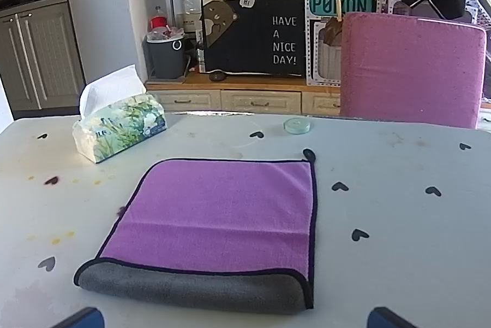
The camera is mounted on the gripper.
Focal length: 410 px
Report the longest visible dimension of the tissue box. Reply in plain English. I'd guess 0.19 meters.
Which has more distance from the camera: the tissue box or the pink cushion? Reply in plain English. The pink cushion is farther.
